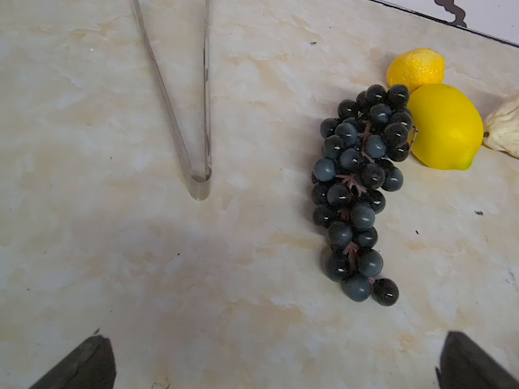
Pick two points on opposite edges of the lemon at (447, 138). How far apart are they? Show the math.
True size ≈ 7.3 cm
Edges: (442, 84), (450, 169)
Size in the image = √((450 - 442)² + (169 - 84)²) = 85 px
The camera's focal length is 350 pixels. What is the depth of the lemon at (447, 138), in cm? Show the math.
Distance from the camera = focal length × true size / size in the image = 350 × 7.3 / 85 = 30.1 cm
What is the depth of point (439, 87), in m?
0.320
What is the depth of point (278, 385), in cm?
21.5
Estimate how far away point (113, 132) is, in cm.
28.3
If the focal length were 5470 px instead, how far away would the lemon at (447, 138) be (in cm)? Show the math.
Distance from the camera = focal length × true size / size in the image = 5470 × 7.3 / 85 = 469.8 cm
